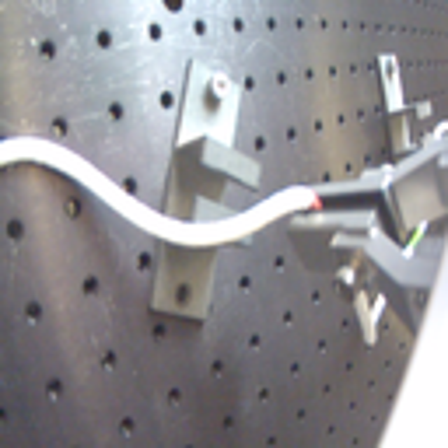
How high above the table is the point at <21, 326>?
Approximately 0.0 inches.
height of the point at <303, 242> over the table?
Approximately 2.2 inches.
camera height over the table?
Approximately 5.6 inches.
